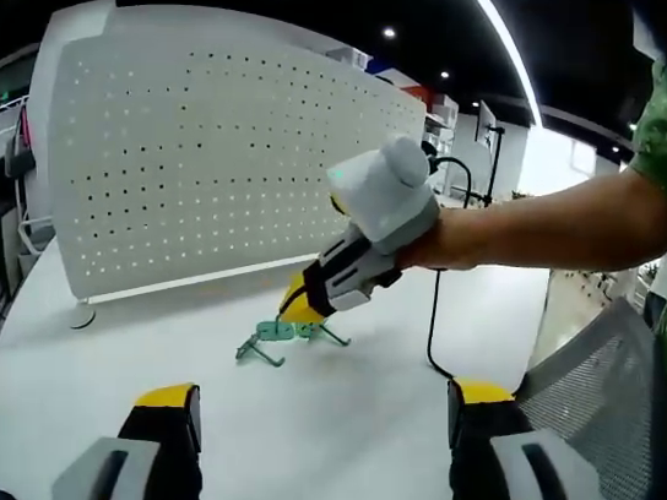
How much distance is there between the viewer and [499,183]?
4.666 metres

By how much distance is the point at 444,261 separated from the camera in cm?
21.1

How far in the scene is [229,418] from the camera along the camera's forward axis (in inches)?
6.95

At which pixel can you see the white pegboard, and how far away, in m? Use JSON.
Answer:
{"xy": [216, 161], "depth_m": 0.312}

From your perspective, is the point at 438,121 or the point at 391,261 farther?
the point at 438,121

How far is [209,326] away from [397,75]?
468.2 cm

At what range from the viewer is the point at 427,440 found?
7.07 inches

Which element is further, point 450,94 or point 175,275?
point 450,94

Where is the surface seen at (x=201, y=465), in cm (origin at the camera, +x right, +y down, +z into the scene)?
(-10.0, 16.4, 12.7)

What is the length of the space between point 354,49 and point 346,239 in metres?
3.104

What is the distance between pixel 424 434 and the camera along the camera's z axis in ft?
0.610

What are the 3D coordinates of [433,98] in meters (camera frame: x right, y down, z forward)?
(2.031, -3.060, 4.301)

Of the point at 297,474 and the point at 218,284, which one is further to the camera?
the point at 218,284

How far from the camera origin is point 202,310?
30.3 cm

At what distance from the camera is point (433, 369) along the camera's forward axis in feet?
0.887

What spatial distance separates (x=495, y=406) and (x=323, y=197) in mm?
423

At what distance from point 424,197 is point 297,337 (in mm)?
212

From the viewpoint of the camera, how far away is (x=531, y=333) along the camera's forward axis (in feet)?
1.157
